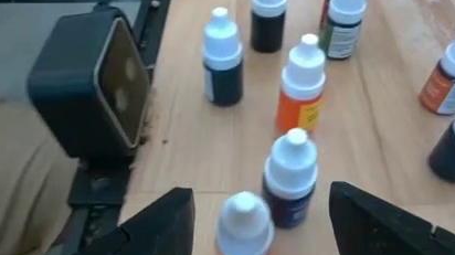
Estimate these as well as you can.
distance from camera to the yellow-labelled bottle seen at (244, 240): 10 cm
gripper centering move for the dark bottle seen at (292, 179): Right: 1 cm; up: 0 cm
